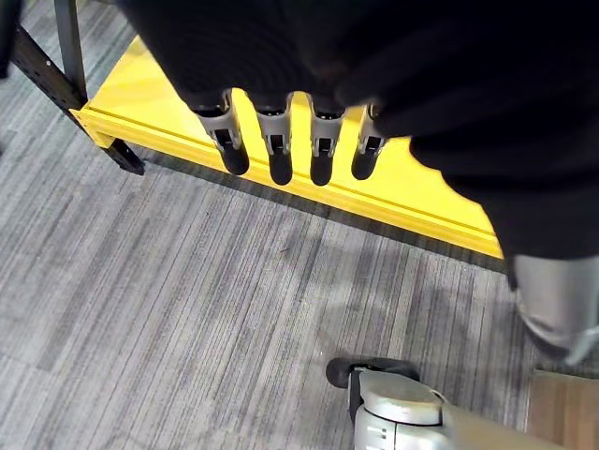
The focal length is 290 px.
depth check: the spot at pixel [529, 412] beyond the spot at pixel [9, 162]?
Options: Yes | No
-> No
Okay, the spot at pixel [337, 128] versus the spot at pixel [107, 315]: which one's closer to the camera?
Options: the spot at pixel [337, 128] | the spot at pixel [107, 315]
-> the spot at pixel [337, 128]
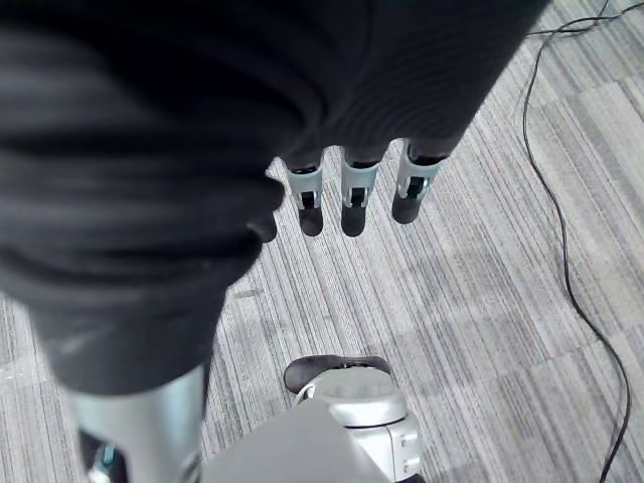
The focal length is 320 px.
depth check: the spot at pixel [429, 168] beyond the spot at pixel [477, 311]?
Options: Yes | No
-> No
Okay, the spot at pixel [600, 130] versus the spot at pixel [224, 295]: which one's closer to the camera?
Options: the spot at pixel [600, 130] | the spot at pixel [224, 295]
-> the spot at pixel [224, 295]
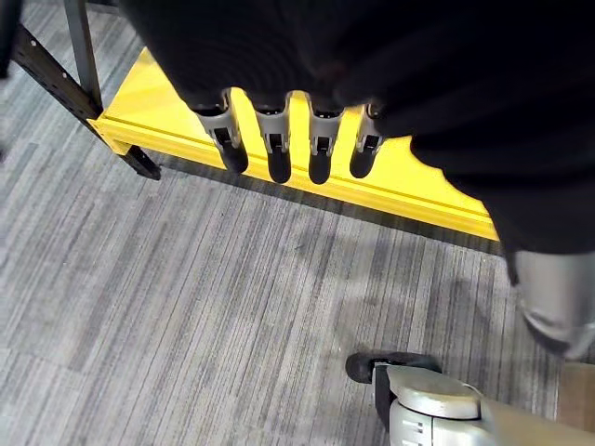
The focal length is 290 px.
depth check: the spot at pixel [50, 61] beyond the spot at pixel [61, 114]?
Options: No | Yes
-> No
Okay, the spot at pixel [527, 410] versus the spot at pixel [61, 272]: which one's closer to the camera?
Options: the spot at pixel [527, 410] | the spot at pixel [61, 272]
-> the spot at pixel [527, 410]
